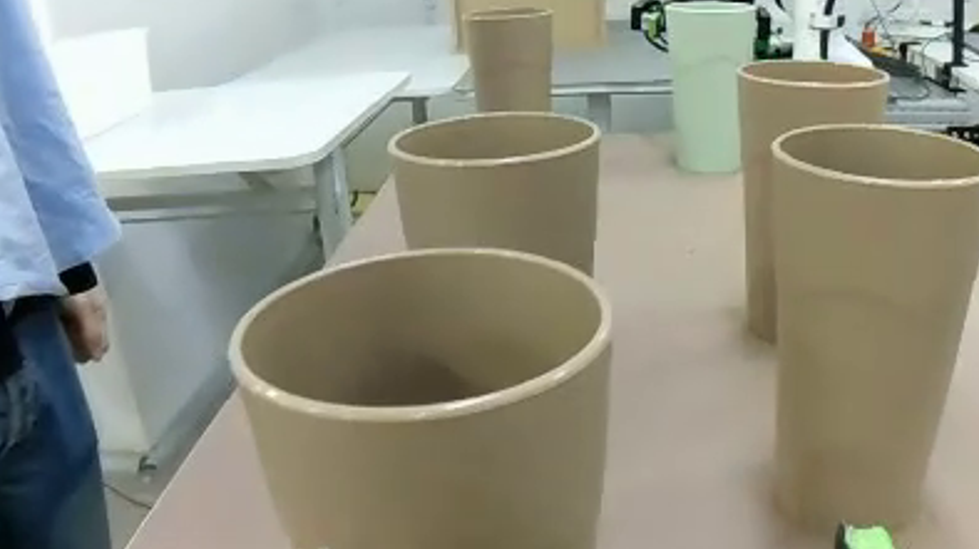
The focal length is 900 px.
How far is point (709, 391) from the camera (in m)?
0.480
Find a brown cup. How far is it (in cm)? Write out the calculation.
Location: (508, 180)
Edges: (393, 178), (596, 195)
Size in pixels = √((596 - 393)² + (195 - 178)²) = 204 px
Actual size ≈ 8.2 cm
Distance = focal length · actual size / size in pixels = 900 · 8.2 / 204 = 36.2 cm
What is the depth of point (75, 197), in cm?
61.8
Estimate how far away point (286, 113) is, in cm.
138.0
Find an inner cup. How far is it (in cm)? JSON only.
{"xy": [873, 155], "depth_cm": 35.6}
